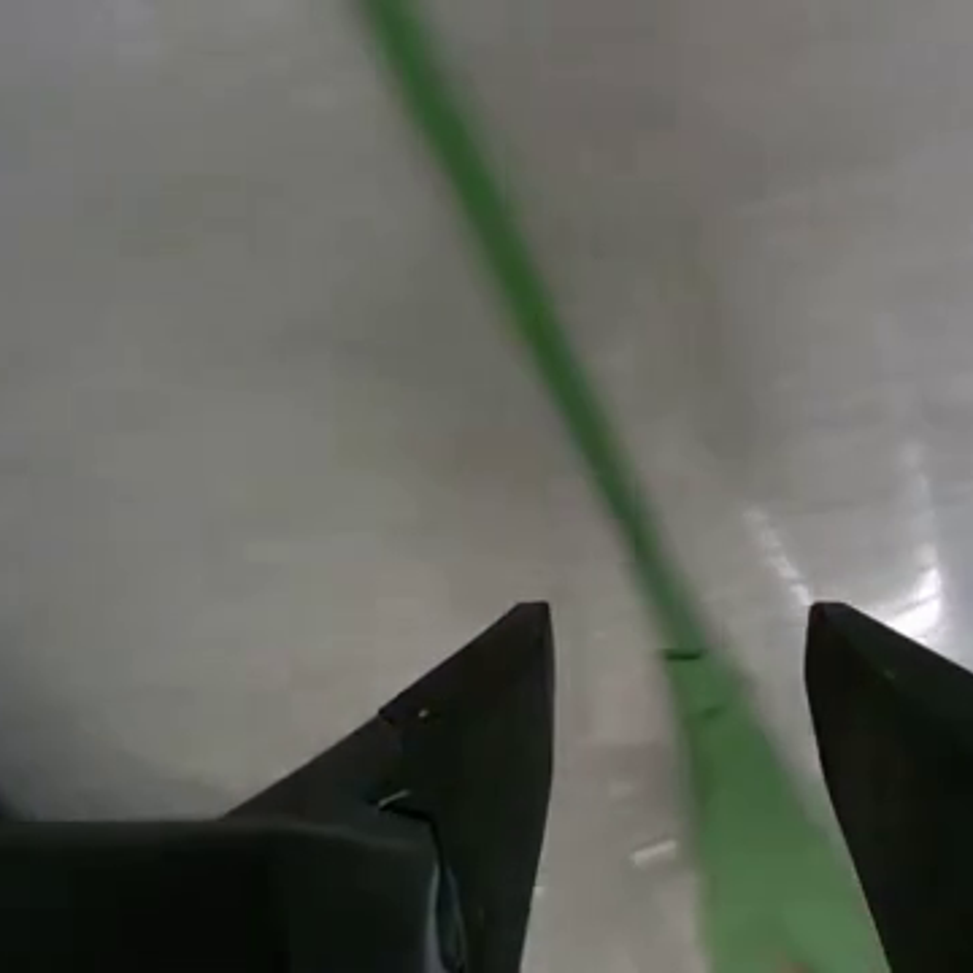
> Before approaching the green stem at x=536, y=352, how far must I move horizontally and vertically to be lined up? No need to be exact.
18mm to the left and 34mm up
> The green stem at x=536, y=352 — depth? No need to be exact.
111mm
